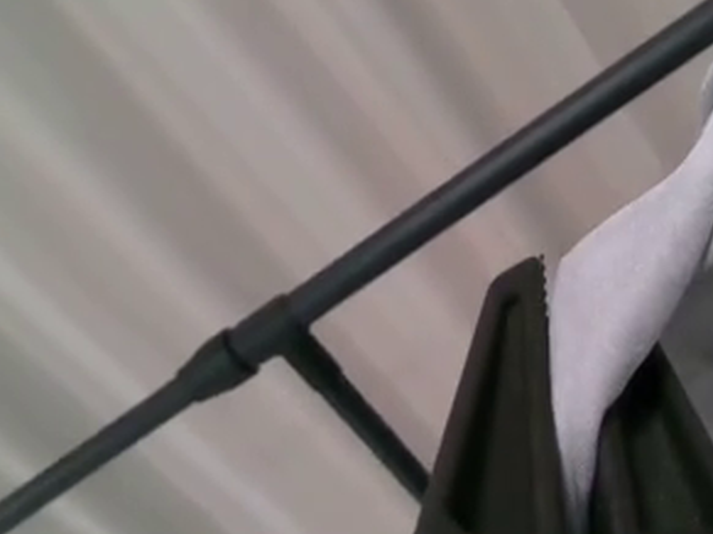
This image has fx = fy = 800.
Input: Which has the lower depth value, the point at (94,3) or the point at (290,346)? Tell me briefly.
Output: The point at (290,346), by the look of it.
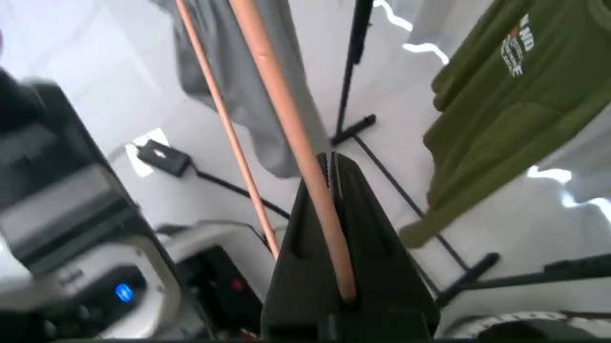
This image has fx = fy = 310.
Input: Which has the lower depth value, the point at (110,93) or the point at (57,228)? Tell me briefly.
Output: The point at (57,228), by the look of it.
